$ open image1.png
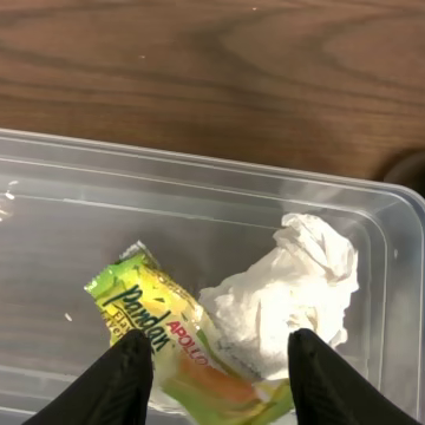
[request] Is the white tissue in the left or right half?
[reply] right
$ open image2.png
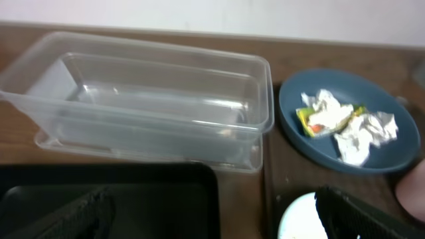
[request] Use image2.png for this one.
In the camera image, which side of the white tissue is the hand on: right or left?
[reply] left
